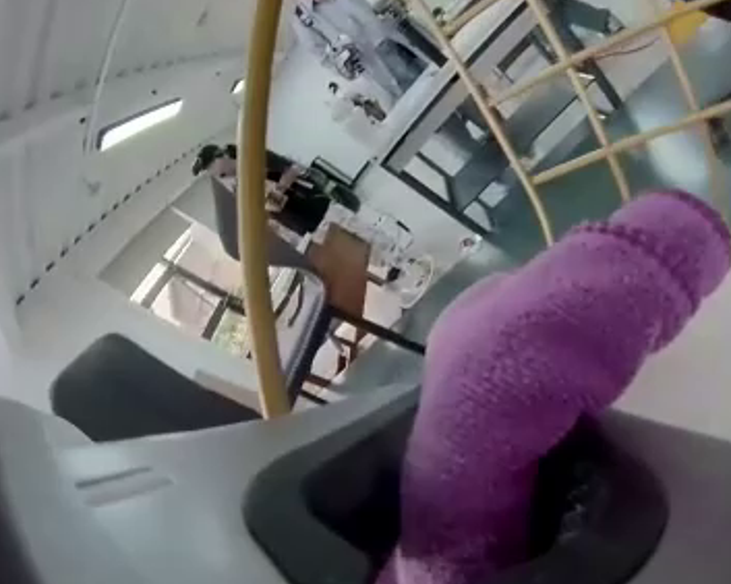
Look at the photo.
At what distance from the camera does the spot at [640, 266] appear?
approx. 0.05 meters
distance from camera to the purple cloth at [564, 332]?
approx. 0.05 meters
What distance is the spot at [628, 104] from the camera at?
approx. 0.58 meters
